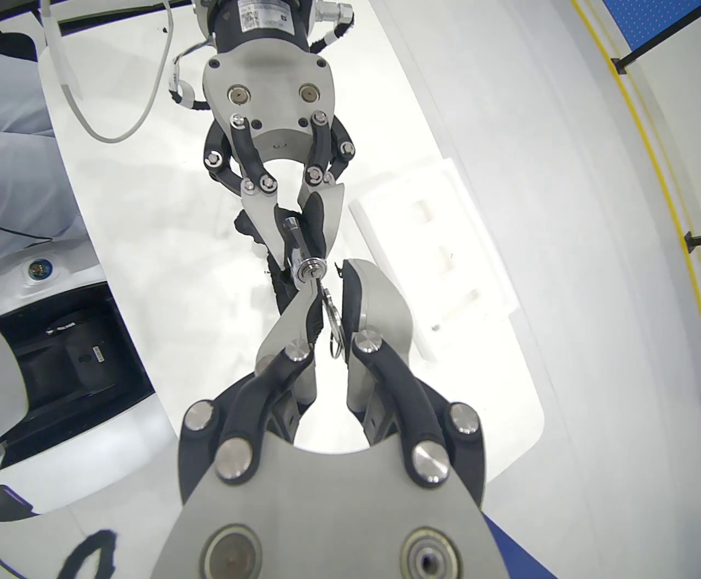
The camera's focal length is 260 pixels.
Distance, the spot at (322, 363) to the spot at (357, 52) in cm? Approx. 56.4 centimetres.
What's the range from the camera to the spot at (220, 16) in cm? Approx. 14.2 centimetres.
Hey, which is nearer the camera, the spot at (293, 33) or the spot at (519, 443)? The spot at (293, 33).
